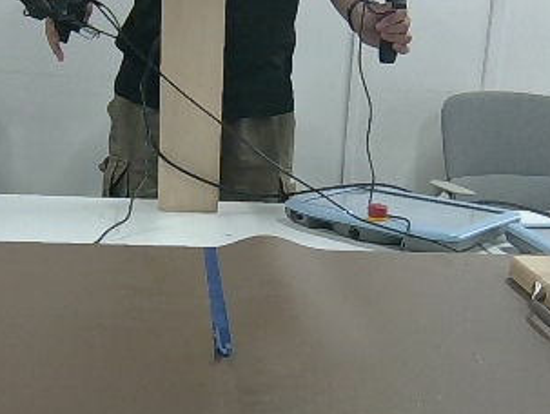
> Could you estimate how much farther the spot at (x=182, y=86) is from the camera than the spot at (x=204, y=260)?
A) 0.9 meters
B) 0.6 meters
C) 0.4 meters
B)
